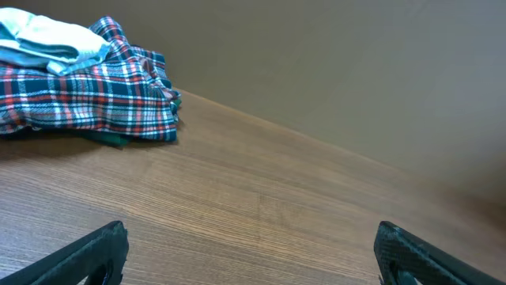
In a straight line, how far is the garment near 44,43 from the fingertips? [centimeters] 36.7
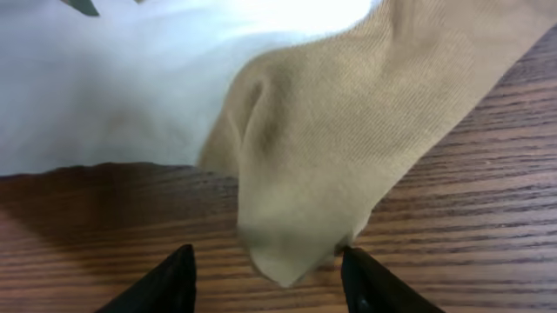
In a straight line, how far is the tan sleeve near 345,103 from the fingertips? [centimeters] 5.6
